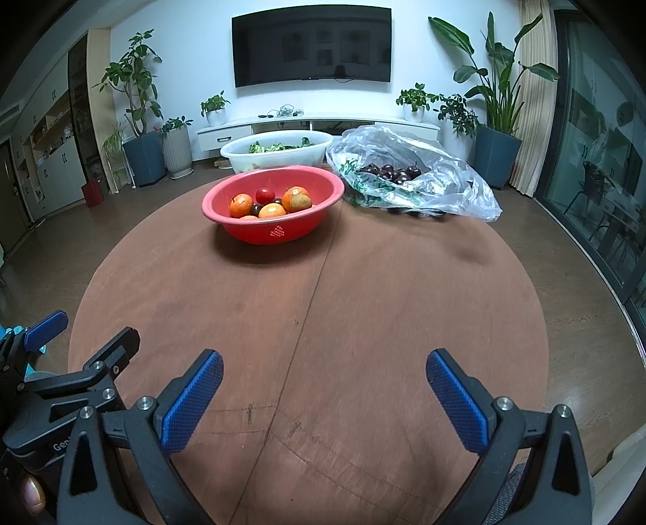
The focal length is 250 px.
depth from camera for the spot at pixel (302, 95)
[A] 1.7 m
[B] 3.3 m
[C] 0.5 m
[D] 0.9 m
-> [A] 1.7 m
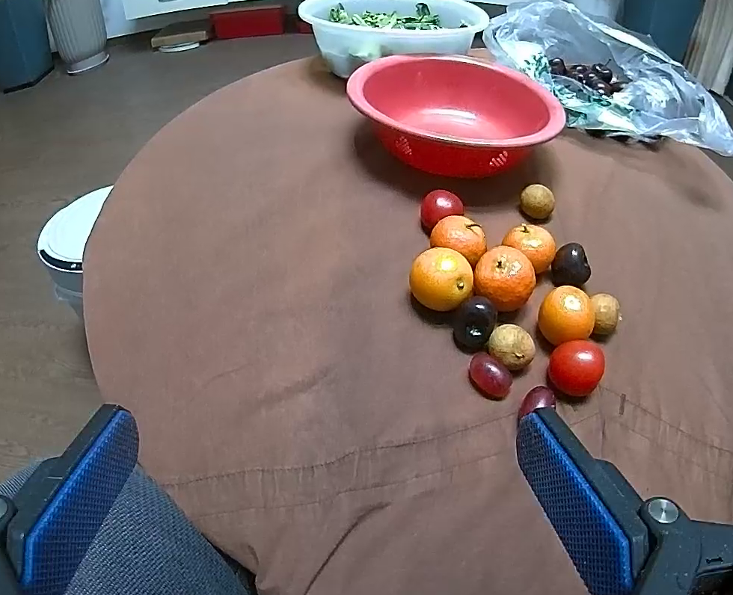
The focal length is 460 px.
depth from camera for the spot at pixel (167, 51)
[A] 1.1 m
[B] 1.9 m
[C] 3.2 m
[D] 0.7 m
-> [B] 1.9 m
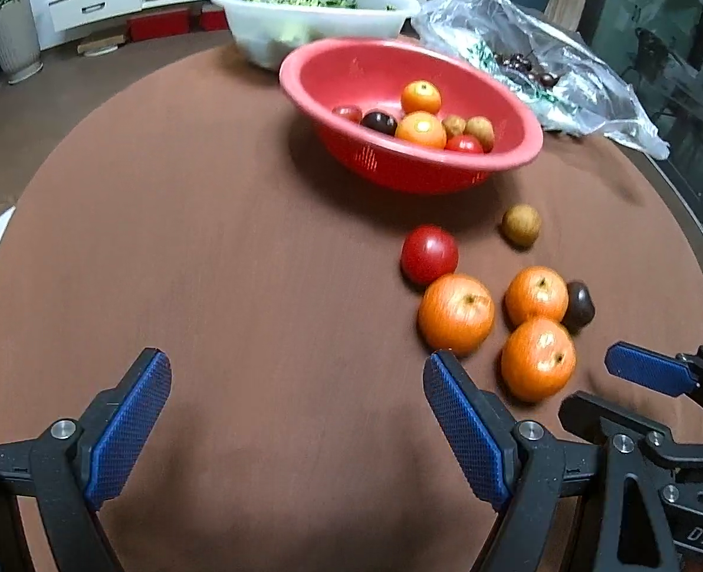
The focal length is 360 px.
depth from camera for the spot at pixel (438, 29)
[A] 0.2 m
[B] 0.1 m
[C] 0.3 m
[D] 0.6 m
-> [C] 0.3 m
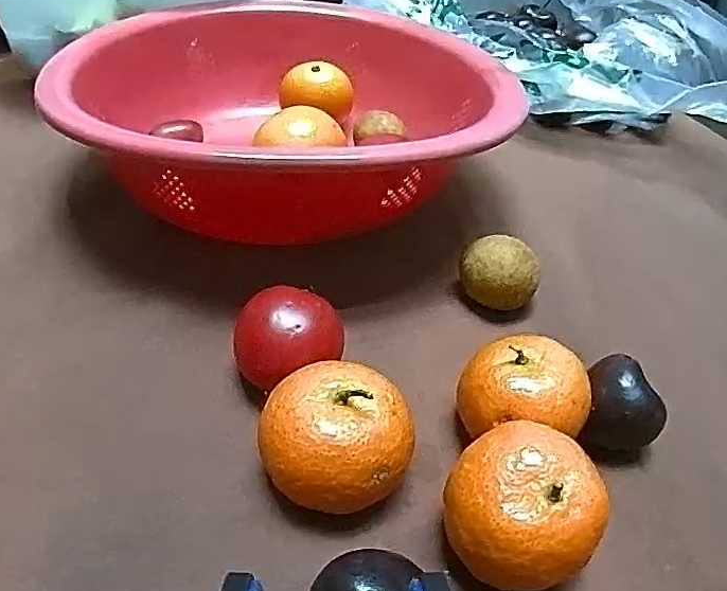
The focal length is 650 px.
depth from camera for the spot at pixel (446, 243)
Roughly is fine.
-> 0.3 m.
